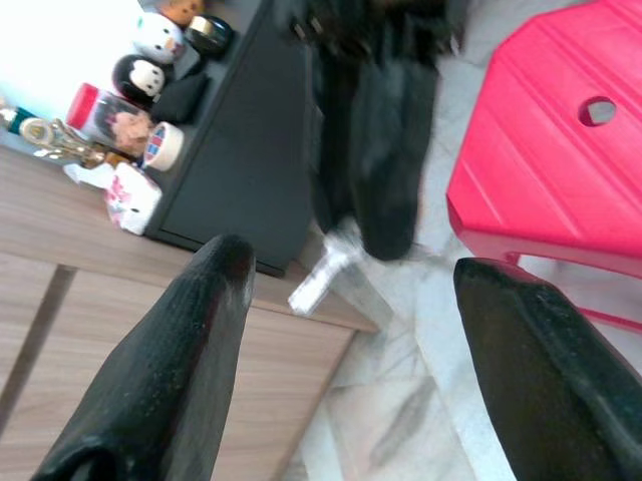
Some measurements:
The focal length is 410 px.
(1) Which one is more in the foreground, the spot at x=408, y=43 or the spot at x=140, y=251?
Solution: spot at x=408, y=43
(2) How far is the spot at x=120, y=93 from me, looking through this camera? Measure in centimetres. Leave out the unit.
Solution: 98.8
(3) What's the range from the camera to the spot at x=542, y=160? Measure in centimetres. Leave out the unit.
Solution: 38.6
(4) Work out how far the spot at x=133, y=335 is from the camera's viewpoint. Measure in centimetres. Leave out the unit.
Solution: 6.3
